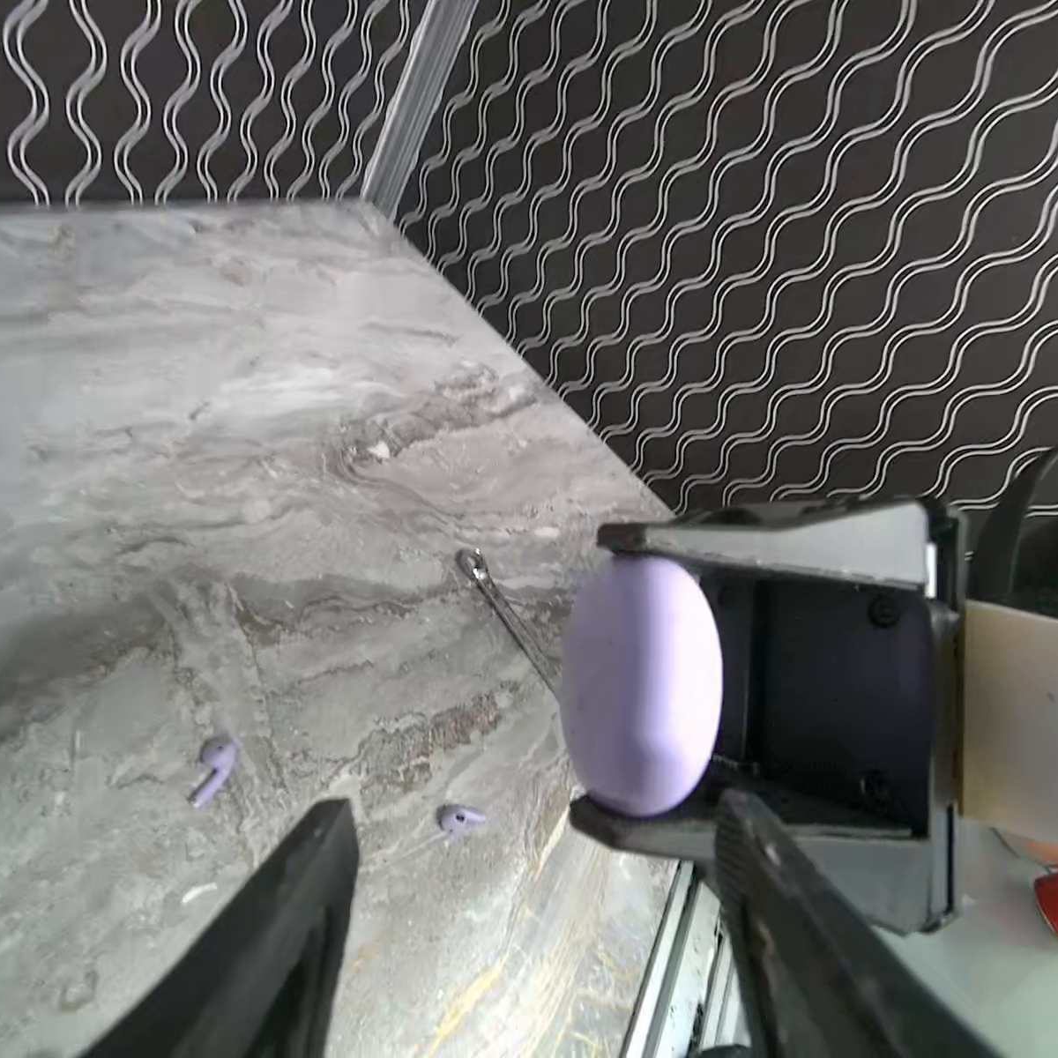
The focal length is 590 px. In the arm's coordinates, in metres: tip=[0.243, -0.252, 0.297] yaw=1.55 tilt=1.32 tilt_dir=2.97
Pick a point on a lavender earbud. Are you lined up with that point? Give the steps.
Lavender earbud: at (217, 751)
Going straight down, the gripper lands at: (209, 1054)
Error right in the image ≈ -0.040 m
Error up in the image ≈ 0.116 m
Image right, in the arm's axes = (cos(yaw), sin(yaw)) = (cos(1.55), sin(1.55)) = (0.021, 1.000)
Image up, in the arm's axes = (-sin(yaw), cos(yaw)) = (-1.000, 0.021)
Move = error right * image right + error up * image up = -0.040 * (0.021, 1.000) + 0.116 * (-1.000, 0.021) = (-0.117, -0.038) m
Goal = tip + move = (0.243, -0.252) + (-0.117, -0.038) = (0.126, -0.290) m
Length of the move = sqrt((-0.117)^2 + (-0.038)^2) = 0.123 m
Lined up (within 0.02 m)? 0.123 >= 0.02, so no
